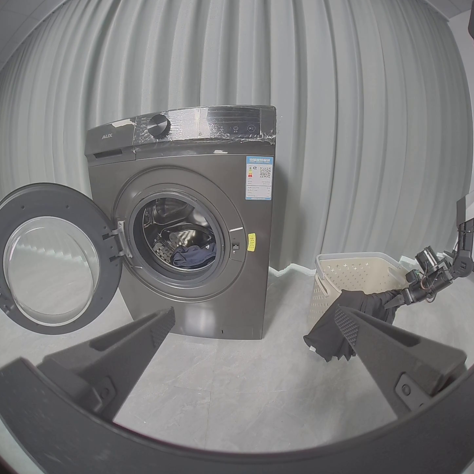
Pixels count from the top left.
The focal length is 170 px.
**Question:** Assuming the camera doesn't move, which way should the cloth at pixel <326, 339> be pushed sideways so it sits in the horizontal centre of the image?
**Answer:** left

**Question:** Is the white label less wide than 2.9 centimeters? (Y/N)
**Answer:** N

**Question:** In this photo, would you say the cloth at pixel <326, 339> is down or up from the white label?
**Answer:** down

